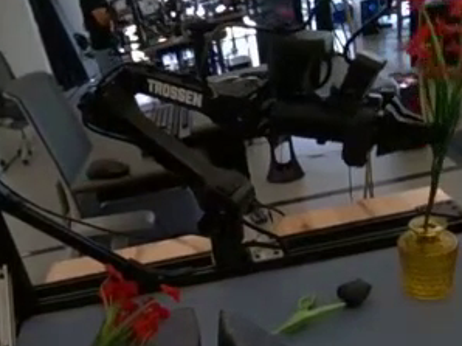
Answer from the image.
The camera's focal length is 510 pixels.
Q1. So how far away from us is the dark bloom at (352, 292) in this picture? Reply in plain English.
A1. Looks like 26.9 inches.

Q2. Give me a length estimate for the gold vase at (428, 242). Reply in plain English.
A2. 4.0 inches, roughly.

Q3. How far is the dark bloom at (352, 292) away from the gold vase at (428, 242)? Reply in plain English.
A3. Approximately 4.5 inches.

